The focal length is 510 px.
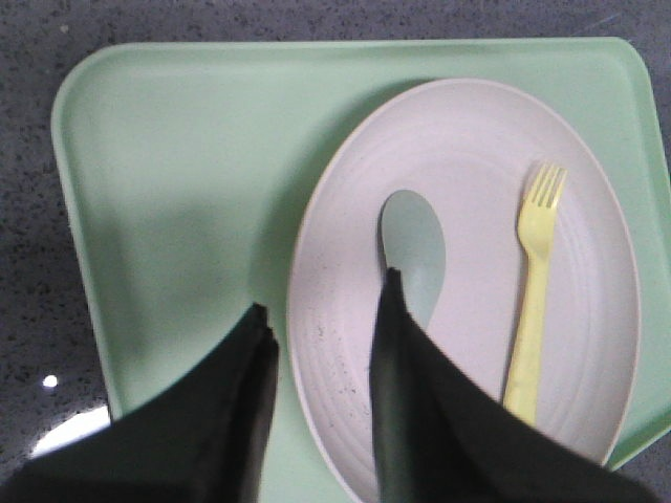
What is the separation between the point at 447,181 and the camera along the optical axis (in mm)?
275

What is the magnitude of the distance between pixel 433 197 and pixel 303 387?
12.3 cm

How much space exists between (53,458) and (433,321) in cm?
22.0

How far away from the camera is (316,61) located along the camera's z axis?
24.2cm

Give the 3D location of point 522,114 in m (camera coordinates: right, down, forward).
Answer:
(0.100, -0.061, 0.278)

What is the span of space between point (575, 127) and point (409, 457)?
30.6cm

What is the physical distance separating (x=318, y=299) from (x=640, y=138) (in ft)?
0.93

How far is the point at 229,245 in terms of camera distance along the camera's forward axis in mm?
218

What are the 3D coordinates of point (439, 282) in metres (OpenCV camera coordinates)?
(0.051, 0.027, 0.252)

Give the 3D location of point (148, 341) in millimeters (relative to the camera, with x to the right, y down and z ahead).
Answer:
(-72, 43, 199)

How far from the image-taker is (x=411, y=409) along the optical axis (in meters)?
0.09

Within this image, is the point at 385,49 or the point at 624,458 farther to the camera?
the point at 624,458

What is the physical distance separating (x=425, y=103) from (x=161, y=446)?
211 millimetres

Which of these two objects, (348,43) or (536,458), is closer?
(536,458)

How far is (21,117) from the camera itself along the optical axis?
18.6 centimetres

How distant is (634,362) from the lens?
30.0 cm

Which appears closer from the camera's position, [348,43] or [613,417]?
[348,43]

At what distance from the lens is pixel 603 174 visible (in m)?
0.30

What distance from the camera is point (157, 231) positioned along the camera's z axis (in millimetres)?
204

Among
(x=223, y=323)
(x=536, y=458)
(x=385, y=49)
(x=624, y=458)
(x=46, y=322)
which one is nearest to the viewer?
(x=536, y=458)

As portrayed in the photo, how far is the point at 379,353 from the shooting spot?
0.13 meters

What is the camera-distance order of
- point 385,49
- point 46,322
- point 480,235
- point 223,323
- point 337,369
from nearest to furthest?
point 46,322 → point 223,323 → point 337,369 → point 385,49 → point 480,235

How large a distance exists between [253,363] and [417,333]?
0.117ft
